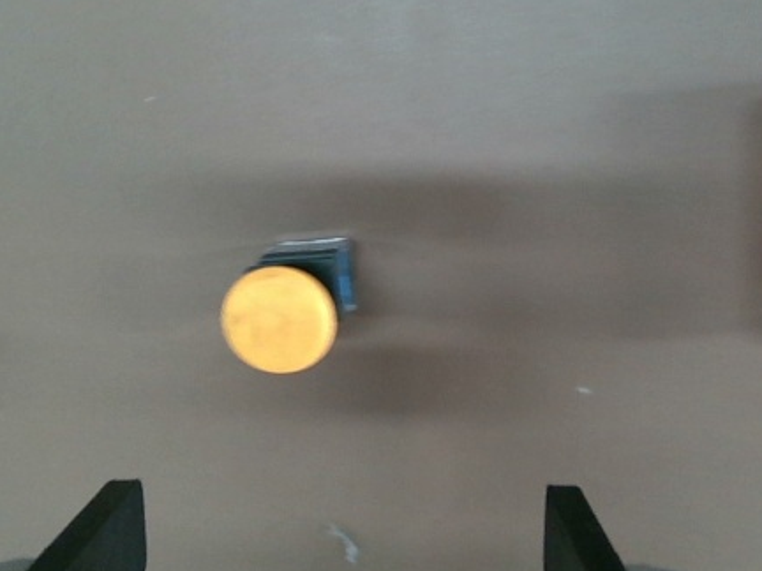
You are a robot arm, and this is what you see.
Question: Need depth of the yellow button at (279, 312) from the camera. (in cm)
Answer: about 23.9 cm

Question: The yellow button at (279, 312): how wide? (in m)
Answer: about 0.041 m

